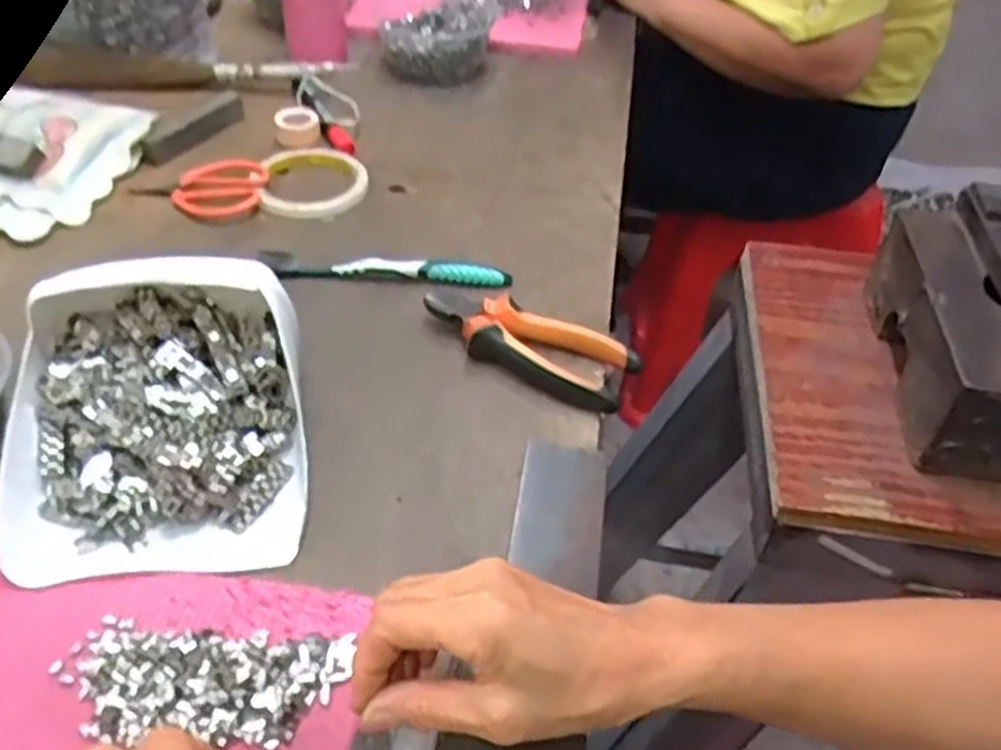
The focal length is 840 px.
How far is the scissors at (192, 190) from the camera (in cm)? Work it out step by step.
Edge pixels: (131, 192), (263, 165)
True size across the view ~ 11.1 cm
Apparent size = sqrt((263 - 131)**2 + (192 - 165)**2) = 135 px
Distance from the camera = focal length * true size / apparent size = 840 * 11.1 / 135 = 69.1 cm
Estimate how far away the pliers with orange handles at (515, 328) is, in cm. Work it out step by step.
Edge pixels: (436, 290), (636, 372)
True size across the view ~ 14.7 cm
Apparent size = sqrt((636 - 436)**2 + (372 - 290)**2) = 216 px
Distance from the camera = focal length * true size / apparent size = 840 * 14.7 / 216 = 57.2 cm
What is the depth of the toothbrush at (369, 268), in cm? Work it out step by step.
Edge pixels: (264, 263), (511, 276)
True size across the view ~ 18.3 cm
Apparent size = sqrt((511 - 264)**2 + (276 - 263)**2) = 247 px
Distance from the camera = focal length * true size / apparent size = 840 * 18.3 / 247 = 62.2 cm
